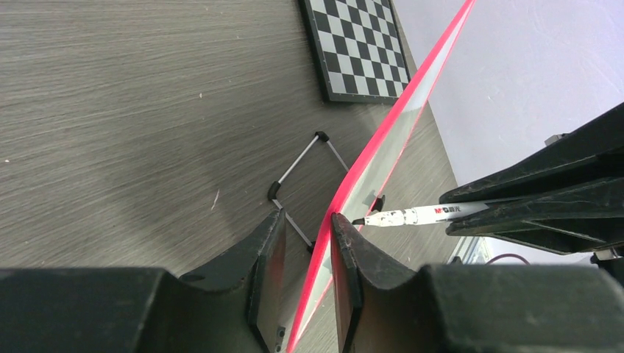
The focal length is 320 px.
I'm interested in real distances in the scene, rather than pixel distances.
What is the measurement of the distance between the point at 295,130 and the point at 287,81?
77 millimetres

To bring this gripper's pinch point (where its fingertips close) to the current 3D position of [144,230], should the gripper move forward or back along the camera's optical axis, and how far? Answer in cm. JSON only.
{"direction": "forward", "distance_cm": 15.2}

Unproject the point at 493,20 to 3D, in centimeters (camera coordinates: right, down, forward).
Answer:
(40.5, -35.2, 70.1)

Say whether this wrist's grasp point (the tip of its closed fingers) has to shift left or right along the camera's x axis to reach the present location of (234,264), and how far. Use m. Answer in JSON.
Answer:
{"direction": "left", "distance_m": 0.018}

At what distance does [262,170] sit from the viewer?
413 mm

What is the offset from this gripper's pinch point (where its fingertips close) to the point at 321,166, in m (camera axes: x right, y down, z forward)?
(0.018, -0.037, 0.347)

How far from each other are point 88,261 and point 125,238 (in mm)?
33

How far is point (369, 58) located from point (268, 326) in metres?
0.609

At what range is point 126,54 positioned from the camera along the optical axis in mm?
318

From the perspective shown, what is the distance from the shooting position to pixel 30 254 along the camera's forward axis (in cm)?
24.1

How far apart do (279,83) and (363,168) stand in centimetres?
34.0

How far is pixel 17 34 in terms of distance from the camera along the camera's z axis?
0.260m

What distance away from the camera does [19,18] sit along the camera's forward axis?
264 millimetres

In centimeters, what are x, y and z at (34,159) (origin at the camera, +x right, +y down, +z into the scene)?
(-22.3, -1.5, 25.3)

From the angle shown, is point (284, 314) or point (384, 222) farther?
point (284, 314)

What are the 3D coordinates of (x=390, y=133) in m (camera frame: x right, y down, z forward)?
(0.047, -0.027, 0.191)

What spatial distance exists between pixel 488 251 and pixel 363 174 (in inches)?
36.58

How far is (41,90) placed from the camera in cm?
26.5

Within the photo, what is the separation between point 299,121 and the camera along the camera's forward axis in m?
0.477

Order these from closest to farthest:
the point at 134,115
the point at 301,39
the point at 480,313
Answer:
1. the point at 480,313
2. the point at 134,115
3. the point at 301,39

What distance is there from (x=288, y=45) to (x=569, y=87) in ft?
2.012

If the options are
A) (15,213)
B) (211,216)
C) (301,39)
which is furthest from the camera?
(301,39)

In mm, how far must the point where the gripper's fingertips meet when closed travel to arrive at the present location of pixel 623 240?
163

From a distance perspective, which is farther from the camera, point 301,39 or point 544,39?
point 544,39

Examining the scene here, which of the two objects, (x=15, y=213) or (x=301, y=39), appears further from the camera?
(x=301, y=39)

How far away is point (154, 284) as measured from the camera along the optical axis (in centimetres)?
3.3

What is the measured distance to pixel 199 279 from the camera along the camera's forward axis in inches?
1.55
